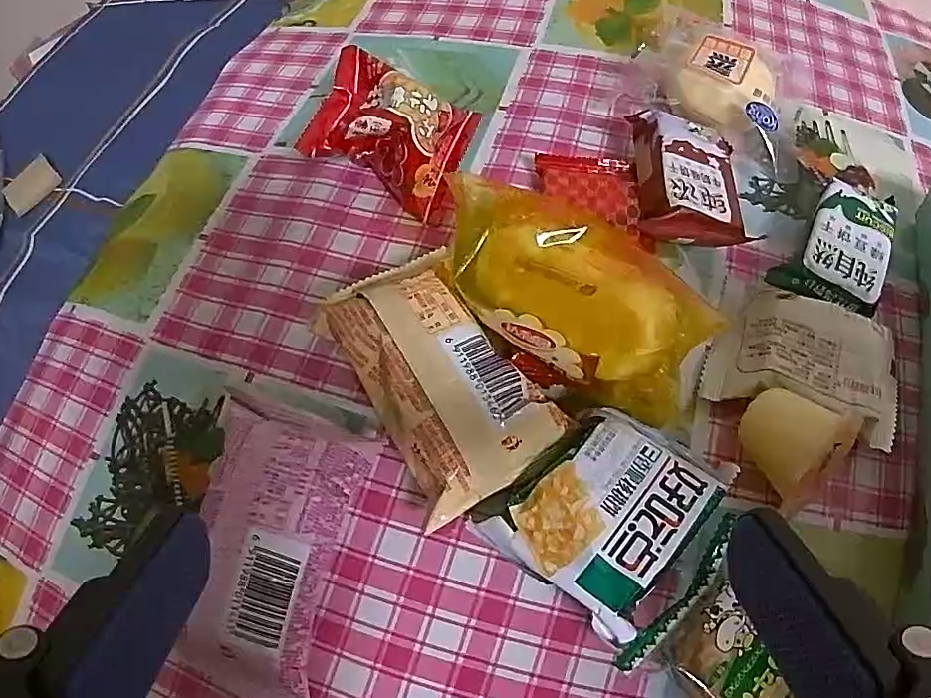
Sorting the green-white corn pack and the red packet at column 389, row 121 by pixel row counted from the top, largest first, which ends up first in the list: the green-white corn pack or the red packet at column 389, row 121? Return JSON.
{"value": "the green-white corn pack"}
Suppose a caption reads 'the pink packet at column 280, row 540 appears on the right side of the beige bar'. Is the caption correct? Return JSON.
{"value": "no"}
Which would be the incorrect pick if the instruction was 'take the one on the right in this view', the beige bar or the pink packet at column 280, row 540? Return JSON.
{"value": "the pink packet"}
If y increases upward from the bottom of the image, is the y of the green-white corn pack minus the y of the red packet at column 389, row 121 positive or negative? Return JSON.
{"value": "negative"}
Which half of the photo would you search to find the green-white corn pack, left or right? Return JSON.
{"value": "right"}
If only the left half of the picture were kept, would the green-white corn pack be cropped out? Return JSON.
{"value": "yes"}
